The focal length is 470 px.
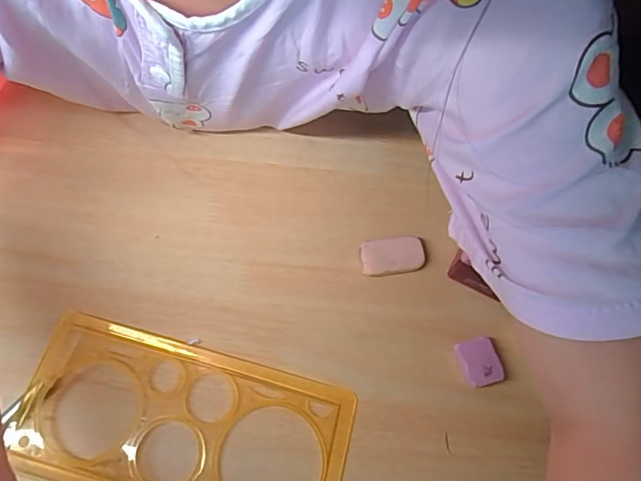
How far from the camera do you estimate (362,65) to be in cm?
20.7

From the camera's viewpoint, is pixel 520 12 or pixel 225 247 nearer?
pixel 520 12

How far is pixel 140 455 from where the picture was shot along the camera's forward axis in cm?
28.6

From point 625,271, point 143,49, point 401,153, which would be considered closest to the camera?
point 625,271

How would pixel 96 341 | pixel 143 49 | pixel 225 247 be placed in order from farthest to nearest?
pixel 225 247 > pixel 96 341 > pixel 143 49

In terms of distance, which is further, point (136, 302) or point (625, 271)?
point (136, 302)

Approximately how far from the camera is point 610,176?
0.165m

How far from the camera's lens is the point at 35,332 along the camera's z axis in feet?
1.020

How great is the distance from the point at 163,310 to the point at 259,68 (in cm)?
17.8

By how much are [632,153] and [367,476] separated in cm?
23.3

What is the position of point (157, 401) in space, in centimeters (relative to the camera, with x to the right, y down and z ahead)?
(-10.6, 10.5, 30.1)

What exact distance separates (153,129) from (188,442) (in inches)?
9.85

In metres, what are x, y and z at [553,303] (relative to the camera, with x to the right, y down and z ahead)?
(0.080, 0.022, 0.166)

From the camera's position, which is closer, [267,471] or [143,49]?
[143,49]

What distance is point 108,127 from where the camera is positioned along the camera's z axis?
0.390 metres

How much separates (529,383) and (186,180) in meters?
0.292

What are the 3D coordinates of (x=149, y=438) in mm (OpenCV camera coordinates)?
(-108, 125, 290)

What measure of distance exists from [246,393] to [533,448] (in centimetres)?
18.7

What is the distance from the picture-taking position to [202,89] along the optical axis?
0.288 metres

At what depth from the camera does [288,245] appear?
1.163ft

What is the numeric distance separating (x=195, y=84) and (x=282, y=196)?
11.9cm

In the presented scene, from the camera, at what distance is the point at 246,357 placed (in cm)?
31.7

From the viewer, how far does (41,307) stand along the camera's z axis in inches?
12.60
